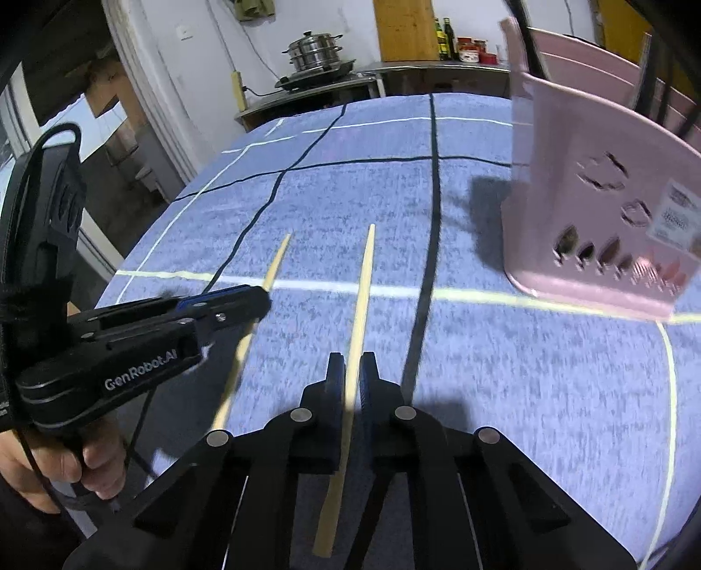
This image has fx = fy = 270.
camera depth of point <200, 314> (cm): 10.9
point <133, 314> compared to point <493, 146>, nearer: point <133, 314>
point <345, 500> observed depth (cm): 8.9
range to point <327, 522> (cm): 8.4
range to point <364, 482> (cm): 9.3
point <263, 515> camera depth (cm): 4.0
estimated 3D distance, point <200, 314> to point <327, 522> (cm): 10.8
